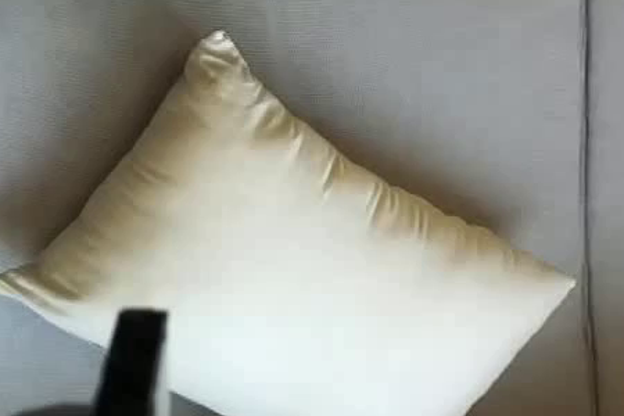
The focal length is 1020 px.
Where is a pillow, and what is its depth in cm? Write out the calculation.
Pixel: (290, 275)
Edges: (116, 166), (466, 412)
Size in the image = sqrt((466 - 116)**2 + (412 - 166)**2) = 428 px
Real size ~ 36.8 cm
Distance = focal length * real size / size in the image = 1020 * 36.8 / 428 = 87.7 cm
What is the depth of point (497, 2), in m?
0.950
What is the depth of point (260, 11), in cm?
89.5
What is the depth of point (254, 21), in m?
0.895
